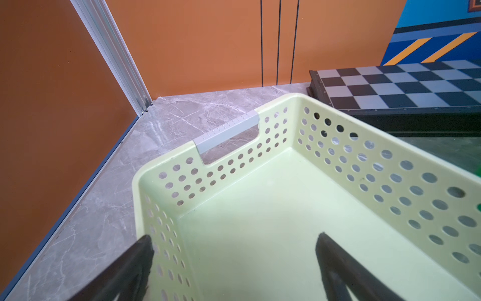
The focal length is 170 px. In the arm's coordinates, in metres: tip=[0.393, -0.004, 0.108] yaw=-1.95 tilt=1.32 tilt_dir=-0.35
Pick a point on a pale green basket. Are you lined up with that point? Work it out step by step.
Pale green basket: pixel (234, 217)
Spot straight below the gripper: (246, 284)
Gap right in the picture ~ -0.010 m
Gap up in the picture ~ 0.058 m
Picture right, in the arm's axes = (cos(yaw), sin(yaw)) = (cos(-1.95), sin(-1.95)) = (-0.370, -0.929)
Picture up, in the arm's axes = (-sin(yaw), cos(yaw)) = (0.929, -0.370)
Move = gap right * picture right + gap up * picture up = -0.010 * (-0.370, -0.929) + 0.058 * (0.929, -0.370) = (0.058, -0.012) m
Target = tip + move = (0.393, -0.004) + (0.058, -0.012) = (0.451, -0.016) m
Length of the move = sqrt(0.058**2 + (-0.012)**2) = 0.059 m
Lined up (within 0.02 m)? 0.059 >= 0.02, so no
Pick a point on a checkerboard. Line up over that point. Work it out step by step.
Checkerboard: pixel (425, 86)
Spot straight below the gripper: (246, 284)
Gap right in the picture ~ 0.300 m
Gap up in the picture ~ 0.222 m
Picture right, in the arm's axes = (cos(yaw), sin(yaw)) = (cos(-1.95), sin(-1.95)) = (-0.370, -0.929)
Picture up, in the arm's axes = (-sin(yaw), cos(yaw)) = (0.929, -0.370)
Move = gap right * picture right + gap up * picture up = 0.300 * (-0.370, -0.929) + 0.222 * (0.929, -0.370) = (0.095, -0.361) m
Target = tip + move = (0.393, -0.004) + (0.095, -0.361) = (0.488, -0.365) m
Length of the move = sqrt(0.095**2 + (-0.361)**2) = 0.373 m
Lined up already (within 0.02 m)? 0.373 >= 0.02, so no
